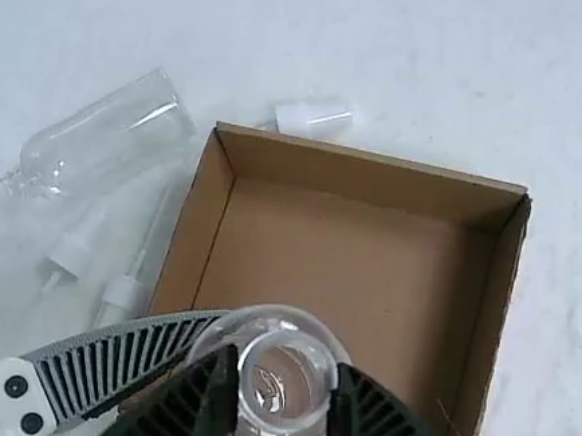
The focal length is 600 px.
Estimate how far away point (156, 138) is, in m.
0.360
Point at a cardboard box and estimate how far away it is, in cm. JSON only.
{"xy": [397, 251], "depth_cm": 32.6}
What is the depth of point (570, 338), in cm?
30.6
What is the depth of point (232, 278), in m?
0.332
